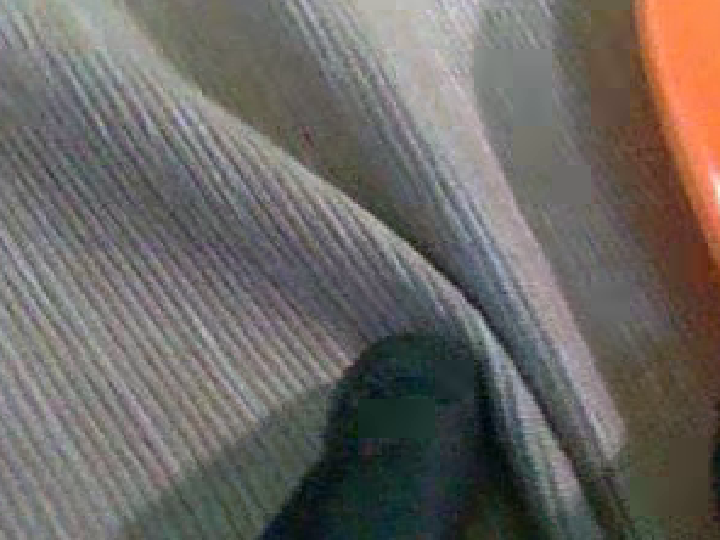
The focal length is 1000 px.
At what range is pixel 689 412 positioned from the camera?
0.100 meters

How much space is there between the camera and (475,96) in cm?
12.0

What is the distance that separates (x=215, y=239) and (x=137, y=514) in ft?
0.093

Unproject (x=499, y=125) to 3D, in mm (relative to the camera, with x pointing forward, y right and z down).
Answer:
(119, 17, -17)

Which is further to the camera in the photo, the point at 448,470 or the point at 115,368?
the point at 115,368

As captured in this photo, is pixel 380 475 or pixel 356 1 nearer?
pixel 380 475

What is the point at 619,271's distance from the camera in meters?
0.109

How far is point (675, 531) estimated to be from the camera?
92 millimetres

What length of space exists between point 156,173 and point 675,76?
60mm

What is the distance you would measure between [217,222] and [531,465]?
40mm

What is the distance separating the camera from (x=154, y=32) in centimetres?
11.8

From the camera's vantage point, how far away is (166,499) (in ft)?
0.315

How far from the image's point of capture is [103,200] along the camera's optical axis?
108 mm

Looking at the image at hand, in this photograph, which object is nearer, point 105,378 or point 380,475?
point 380,475

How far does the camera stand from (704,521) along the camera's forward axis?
0.093 m

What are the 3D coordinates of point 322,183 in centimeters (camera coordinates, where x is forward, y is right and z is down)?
(10.4, -0.3, -0.9)
